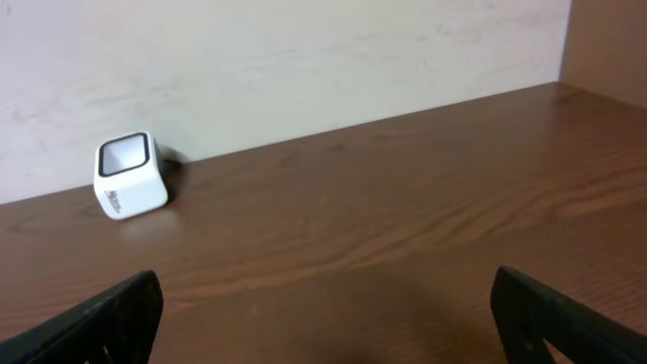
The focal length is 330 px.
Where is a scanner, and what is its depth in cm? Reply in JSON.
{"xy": [129, 175], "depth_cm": 44.3}
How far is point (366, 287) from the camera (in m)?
0.287
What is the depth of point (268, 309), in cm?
28.7
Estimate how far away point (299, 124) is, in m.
0.579
